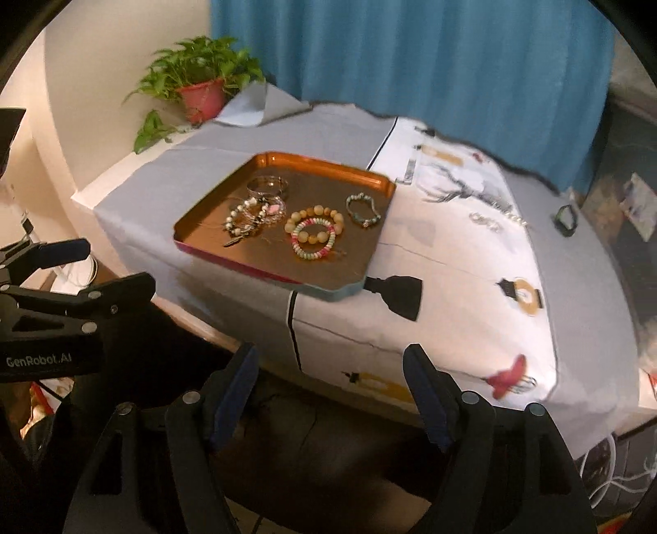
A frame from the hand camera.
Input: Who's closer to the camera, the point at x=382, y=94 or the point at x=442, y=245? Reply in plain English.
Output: Weighing the point at x=382, y=94 against the point at x=442, y=245 for camera distance, the nearer is the point at x=442, y=245.
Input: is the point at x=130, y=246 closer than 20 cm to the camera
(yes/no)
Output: no
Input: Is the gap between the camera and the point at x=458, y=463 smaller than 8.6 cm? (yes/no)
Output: yes
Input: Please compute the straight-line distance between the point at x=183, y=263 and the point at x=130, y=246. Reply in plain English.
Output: A string stretched from the point at x=183, y=263 to the point at x=130, y=246 would measure 16.7 cm.
